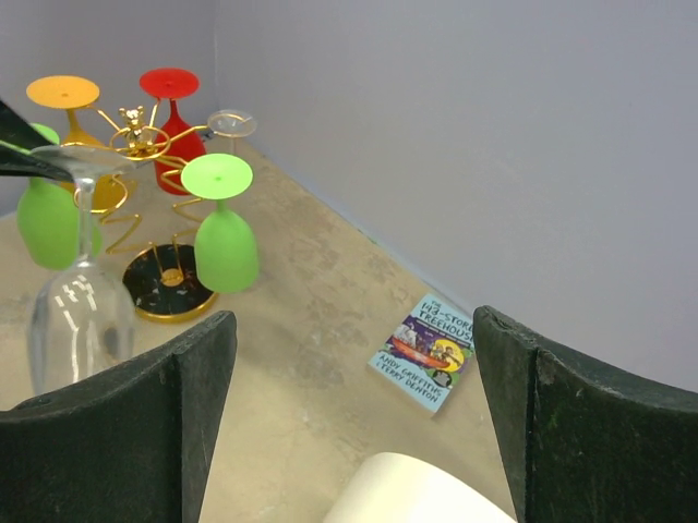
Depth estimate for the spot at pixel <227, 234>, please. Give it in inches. 20.5 in from the camera.
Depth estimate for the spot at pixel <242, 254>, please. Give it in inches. 21.4 in from the camera.
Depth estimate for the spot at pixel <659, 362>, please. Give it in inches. 24.9 in from the camera.
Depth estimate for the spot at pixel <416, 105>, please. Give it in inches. 27.0 in from the camera.
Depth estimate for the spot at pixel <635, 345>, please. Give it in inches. 25.4 in from the camera.
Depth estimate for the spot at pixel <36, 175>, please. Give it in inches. 12.4 in from the camera.
